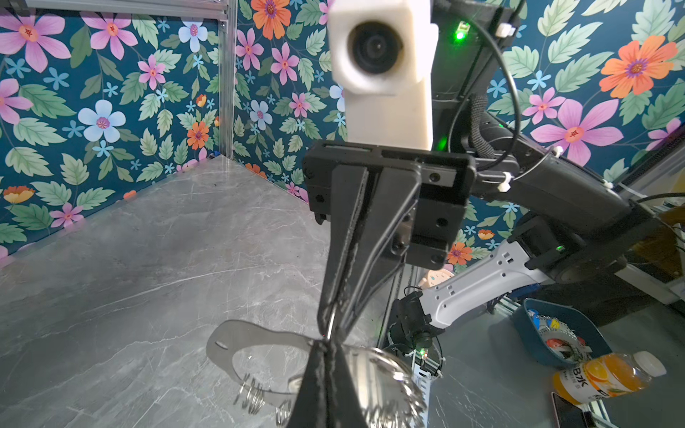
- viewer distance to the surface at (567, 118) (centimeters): 48.6
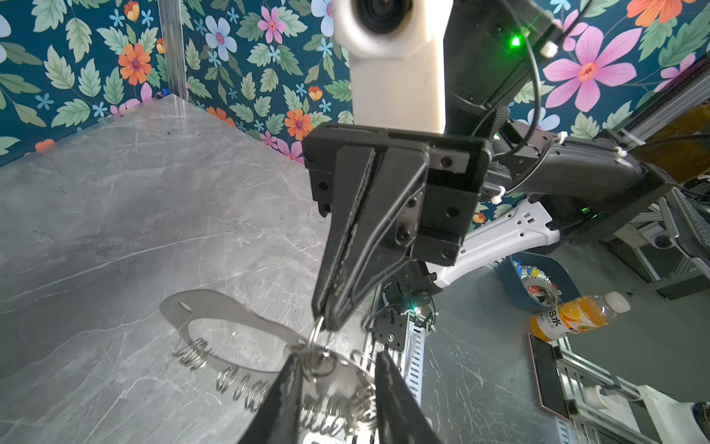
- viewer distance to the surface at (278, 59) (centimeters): 61.7
